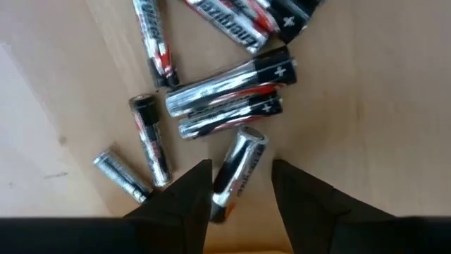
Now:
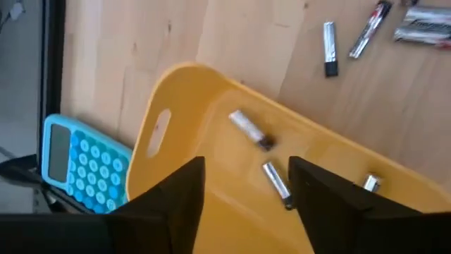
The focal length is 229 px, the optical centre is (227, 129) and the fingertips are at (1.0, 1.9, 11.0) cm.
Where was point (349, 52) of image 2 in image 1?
[152, 181]
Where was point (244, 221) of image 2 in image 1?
out of view
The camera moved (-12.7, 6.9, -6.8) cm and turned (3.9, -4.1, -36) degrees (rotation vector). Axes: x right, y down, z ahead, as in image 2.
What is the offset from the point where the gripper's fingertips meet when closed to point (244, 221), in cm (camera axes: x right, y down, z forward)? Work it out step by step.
Match in image 1: out of view, so can't triangulate
Depth ≈ 23.6 cm
Right of the camera = (x - centre x) · depth / focal length = (244 - 227) · 23.6 / 229 = 1.8 cm
Down from the camera = (y - centre y) · depth / focal length = (221 - 129) · 23.6 / 229 = 9.5 cm
From the fingertips = (right, down, depth) - fingertips = (1.8, 9.5, 23.6) - (1.0, 1.9, 11.0) = (0.8, 7.6, 12.6) cm
Would closing now pinch that exact spot? no
